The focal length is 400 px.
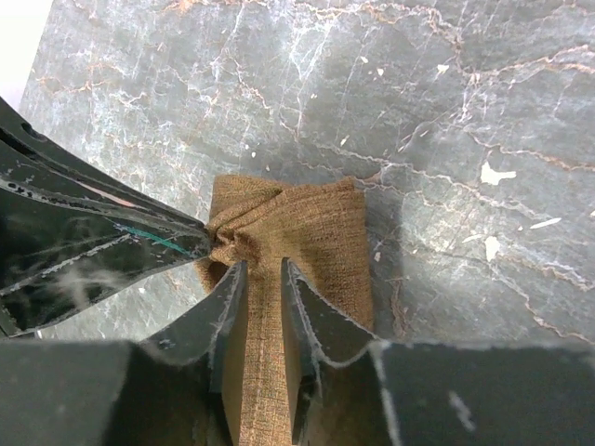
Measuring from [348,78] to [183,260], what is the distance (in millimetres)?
109

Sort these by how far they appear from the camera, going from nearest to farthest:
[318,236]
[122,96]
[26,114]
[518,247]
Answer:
[518,247], [318,236], [122,96], [26,114]

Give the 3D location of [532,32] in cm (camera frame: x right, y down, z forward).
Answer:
(7.8, -6.4, 14.0)

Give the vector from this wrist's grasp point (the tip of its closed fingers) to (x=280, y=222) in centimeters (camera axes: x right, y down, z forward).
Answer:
(0.5, -1.7, 1.4)

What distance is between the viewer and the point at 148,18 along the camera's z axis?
29.8 cm

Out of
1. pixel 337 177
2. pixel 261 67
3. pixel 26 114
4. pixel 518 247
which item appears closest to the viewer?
pixel 518 247

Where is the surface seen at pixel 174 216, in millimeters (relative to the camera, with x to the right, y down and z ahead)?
(-51, -2, 163)

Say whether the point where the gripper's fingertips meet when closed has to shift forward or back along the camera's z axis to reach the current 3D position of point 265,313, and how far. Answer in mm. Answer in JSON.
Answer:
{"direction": "forward", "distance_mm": 28}

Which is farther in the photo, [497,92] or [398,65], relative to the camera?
[398,65]

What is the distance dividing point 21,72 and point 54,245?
0.485 meters

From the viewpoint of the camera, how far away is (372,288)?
16.7 centimetres

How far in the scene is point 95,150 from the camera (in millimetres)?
335

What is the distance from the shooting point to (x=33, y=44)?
1.545ft

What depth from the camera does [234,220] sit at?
0.173 metres

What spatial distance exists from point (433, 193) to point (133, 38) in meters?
0.273

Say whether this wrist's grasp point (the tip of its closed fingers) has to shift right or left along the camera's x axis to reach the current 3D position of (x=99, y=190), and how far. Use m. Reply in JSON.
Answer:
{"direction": "left", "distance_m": 0.059}

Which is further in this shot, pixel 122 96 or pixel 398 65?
pixel 122 96

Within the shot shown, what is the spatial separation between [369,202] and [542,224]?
62 mm

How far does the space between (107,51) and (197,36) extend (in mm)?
130

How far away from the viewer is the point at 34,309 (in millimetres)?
140

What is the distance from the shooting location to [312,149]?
0.628ft

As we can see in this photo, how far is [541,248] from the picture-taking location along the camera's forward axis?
0.436 feet

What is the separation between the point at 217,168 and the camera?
0.766 feet

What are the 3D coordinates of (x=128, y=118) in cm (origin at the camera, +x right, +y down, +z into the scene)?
(-13.1, -8.1, 30.3)

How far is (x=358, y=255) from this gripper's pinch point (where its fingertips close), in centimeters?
3.7

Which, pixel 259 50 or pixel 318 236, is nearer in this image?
pixel 318 236

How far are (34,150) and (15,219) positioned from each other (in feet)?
0.079
